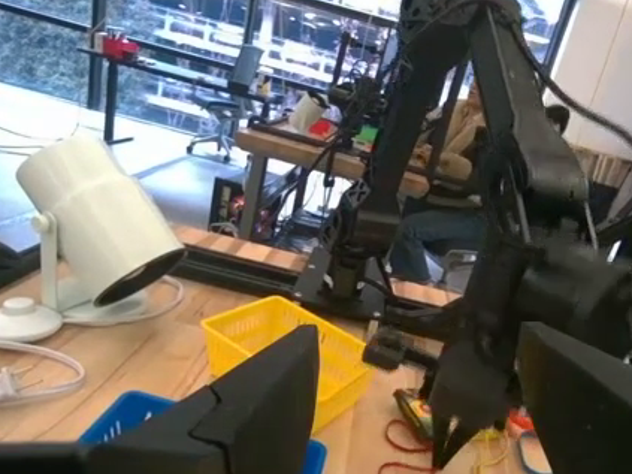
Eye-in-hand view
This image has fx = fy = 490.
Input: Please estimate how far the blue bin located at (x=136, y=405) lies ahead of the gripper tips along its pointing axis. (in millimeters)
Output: 193 millimeters
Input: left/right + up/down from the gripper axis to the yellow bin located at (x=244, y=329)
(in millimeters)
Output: 156 millimeters to the left, then 188 millimeters down
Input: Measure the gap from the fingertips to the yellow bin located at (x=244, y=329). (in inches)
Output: 17.1 inches
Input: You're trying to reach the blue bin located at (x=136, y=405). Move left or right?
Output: left
